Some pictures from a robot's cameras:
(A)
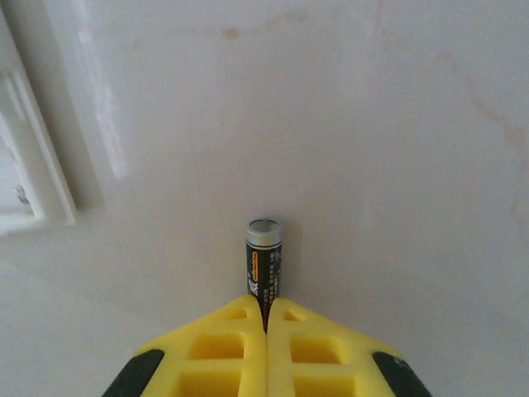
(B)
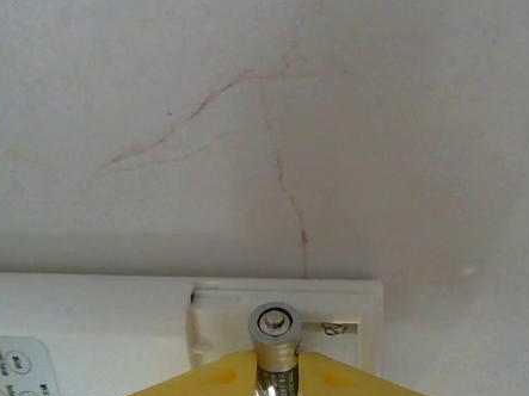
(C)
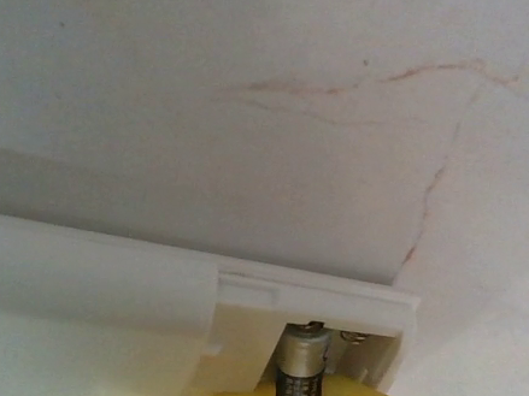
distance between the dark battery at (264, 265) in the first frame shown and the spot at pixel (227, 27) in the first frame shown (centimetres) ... 5.9
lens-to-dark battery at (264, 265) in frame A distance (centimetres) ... 8.5
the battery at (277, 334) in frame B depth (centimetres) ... 8.8
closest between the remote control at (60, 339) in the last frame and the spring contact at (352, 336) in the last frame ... remote control
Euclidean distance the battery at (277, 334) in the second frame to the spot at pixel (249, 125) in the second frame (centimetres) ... 4.1
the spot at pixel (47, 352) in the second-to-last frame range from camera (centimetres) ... 10.1
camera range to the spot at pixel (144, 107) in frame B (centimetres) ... 9.6
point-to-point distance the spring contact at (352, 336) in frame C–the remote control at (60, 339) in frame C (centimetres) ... 4.9
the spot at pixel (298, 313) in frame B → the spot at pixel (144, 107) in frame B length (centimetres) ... 5.1
